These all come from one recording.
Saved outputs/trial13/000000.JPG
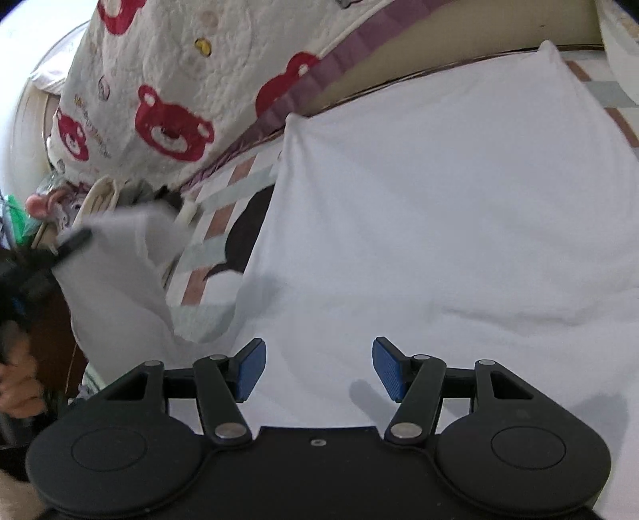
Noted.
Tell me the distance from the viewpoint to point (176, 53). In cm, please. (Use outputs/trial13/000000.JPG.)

41.1

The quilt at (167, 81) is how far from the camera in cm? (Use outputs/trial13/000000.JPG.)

47.1

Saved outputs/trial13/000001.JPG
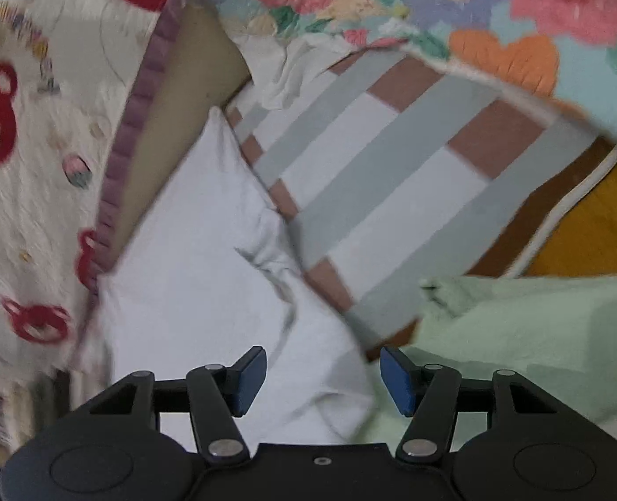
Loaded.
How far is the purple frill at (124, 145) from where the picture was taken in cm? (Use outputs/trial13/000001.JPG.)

54.6

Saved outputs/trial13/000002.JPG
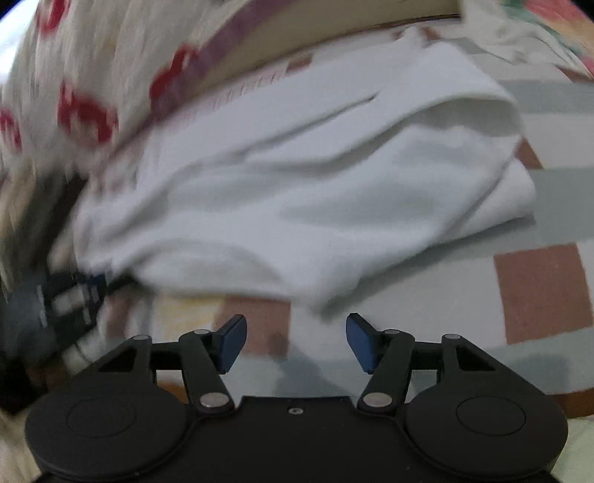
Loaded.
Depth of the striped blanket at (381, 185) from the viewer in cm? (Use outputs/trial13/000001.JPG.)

27.2

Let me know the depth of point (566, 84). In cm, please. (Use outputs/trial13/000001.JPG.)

15.3

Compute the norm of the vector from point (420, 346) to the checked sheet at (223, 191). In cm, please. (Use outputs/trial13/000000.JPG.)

52.6

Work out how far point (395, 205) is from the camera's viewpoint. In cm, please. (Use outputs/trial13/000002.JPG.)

15.5

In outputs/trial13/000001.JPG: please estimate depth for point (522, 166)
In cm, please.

19.2

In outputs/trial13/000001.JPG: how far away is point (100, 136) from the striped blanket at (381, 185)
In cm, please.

54.8

